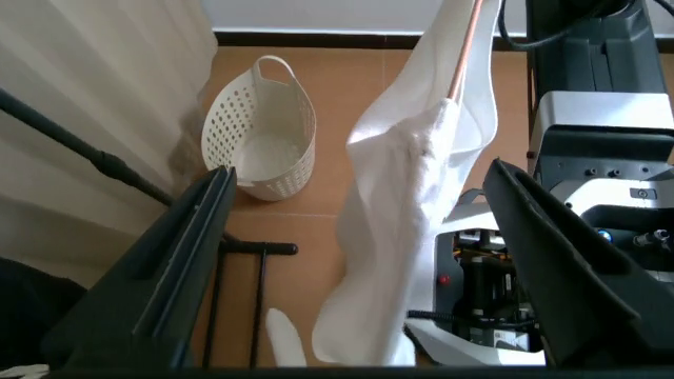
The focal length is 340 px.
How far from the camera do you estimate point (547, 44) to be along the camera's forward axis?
0.481 meters

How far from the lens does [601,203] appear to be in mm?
405

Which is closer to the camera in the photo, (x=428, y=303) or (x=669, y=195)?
(x=669, y=195)

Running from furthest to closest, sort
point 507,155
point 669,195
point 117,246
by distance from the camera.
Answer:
point 507,155 > point 117,246 > point 669,195

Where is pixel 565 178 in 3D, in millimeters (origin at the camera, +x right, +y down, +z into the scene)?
(297, -14, 436)

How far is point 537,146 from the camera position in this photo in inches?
17.80

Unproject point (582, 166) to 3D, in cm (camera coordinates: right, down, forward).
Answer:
(32.0, -2.9, 43.7)

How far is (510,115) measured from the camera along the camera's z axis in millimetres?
1360

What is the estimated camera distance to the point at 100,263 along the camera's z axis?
863mm

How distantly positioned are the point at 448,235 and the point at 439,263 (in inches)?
4.01

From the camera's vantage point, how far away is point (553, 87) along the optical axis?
460mm

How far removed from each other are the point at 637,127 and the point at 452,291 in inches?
30.45

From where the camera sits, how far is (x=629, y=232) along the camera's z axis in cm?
40.7

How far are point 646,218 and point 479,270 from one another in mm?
703

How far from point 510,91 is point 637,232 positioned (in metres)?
1.147

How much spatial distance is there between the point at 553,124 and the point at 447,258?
0.753 meters

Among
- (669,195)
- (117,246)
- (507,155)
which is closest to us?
(669,195)

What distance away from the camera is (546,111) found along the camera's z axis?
0.443 m

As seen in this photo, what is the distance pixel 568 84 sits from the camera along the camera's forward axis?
45.7 centimetres

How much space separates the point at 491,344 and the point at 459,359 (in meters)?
0.107

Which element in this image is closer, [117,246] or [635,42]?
[635,42]

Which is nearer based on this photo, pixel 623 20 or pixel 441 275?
pixel 623 20

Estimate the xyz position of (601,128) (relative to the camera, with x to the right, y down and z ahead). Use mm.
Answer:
(334, -76, 423)
